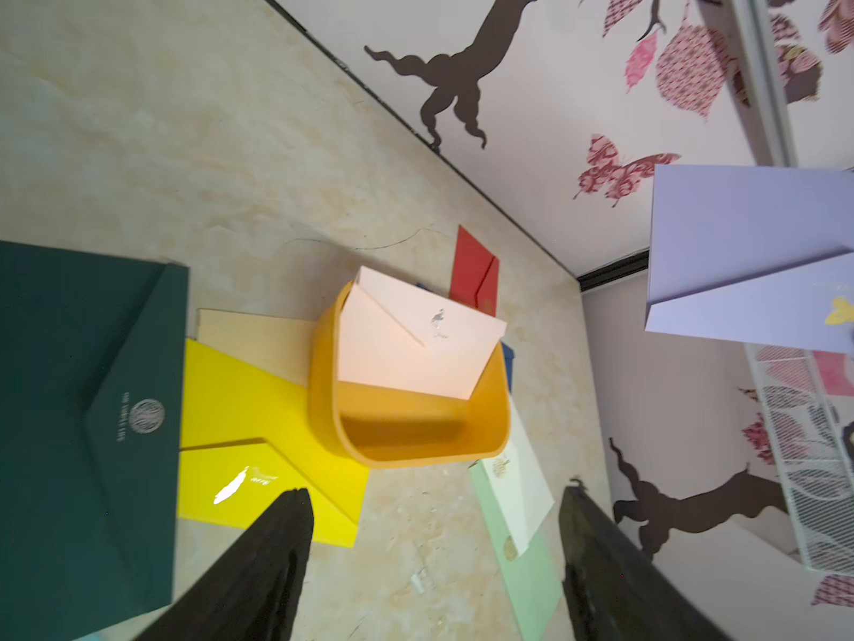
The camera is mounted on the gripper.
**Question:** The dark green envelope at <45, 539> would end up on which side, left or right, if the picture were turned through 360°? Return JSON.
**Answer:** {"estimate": "left"}

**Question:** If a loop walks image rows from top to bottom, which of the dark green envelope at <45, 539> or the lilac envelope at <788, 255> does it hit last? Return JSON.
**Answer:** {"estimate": "the dark green envelope"}

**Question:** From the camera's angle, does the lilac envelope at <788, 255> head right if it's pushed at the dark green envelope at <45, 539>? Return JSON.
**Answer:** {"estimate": "no"}

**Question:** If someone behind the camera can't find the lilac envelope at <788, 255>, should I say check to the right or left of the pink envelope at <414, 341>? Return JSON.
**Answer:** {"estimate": "right"}

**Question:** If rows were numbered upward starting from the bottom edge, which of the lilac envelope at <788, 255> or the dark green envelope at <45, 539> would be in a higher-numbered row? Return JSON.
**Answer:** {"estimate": "the lilac envelope"}

